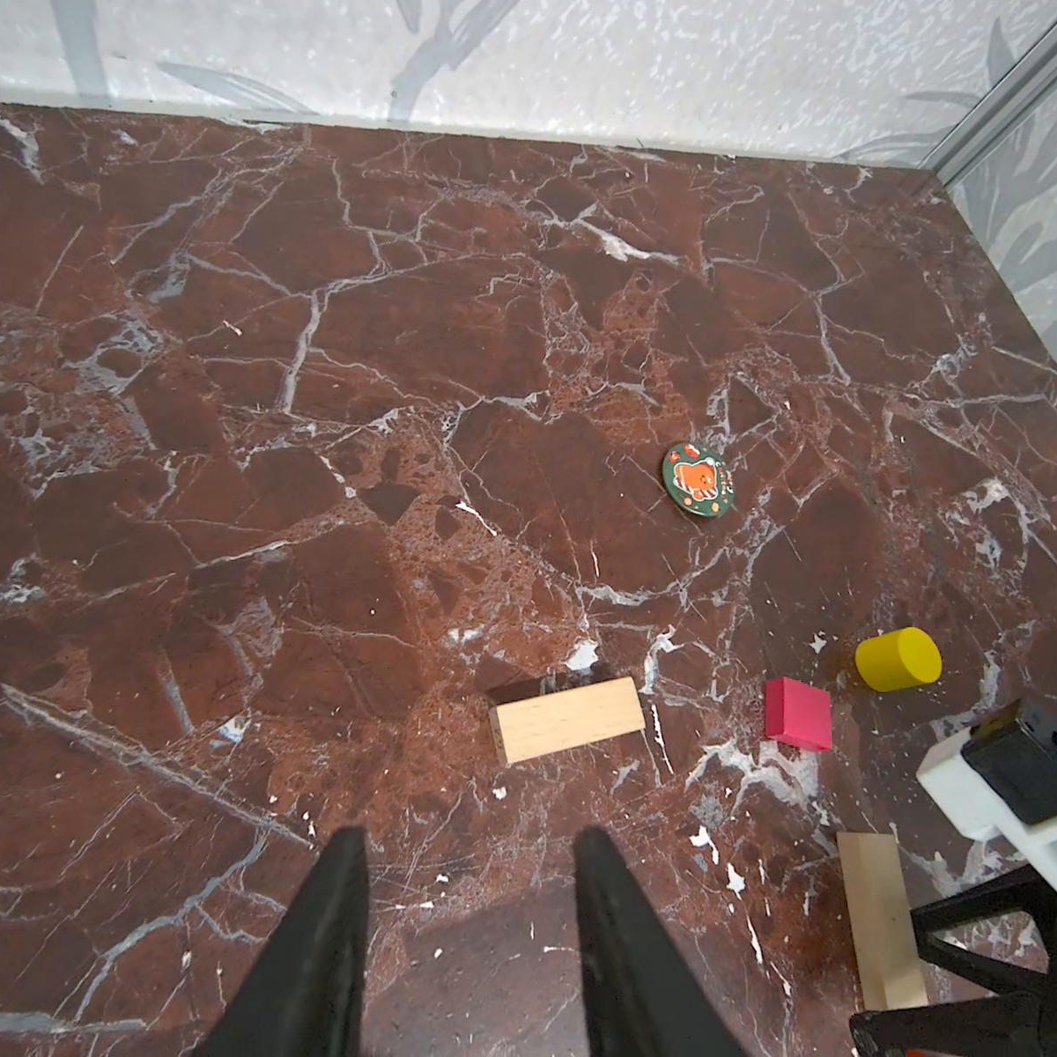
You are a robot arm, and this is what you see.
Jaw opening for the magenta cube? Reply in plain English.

The magenta cube is roughly 3.6 cm across.

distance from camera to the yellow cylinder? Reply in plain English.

The camera is separated from the yellow cylinder by 33.9 cm.

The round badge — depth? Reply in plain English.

Looking through the camera, the round badge is about 37.5 cm away.

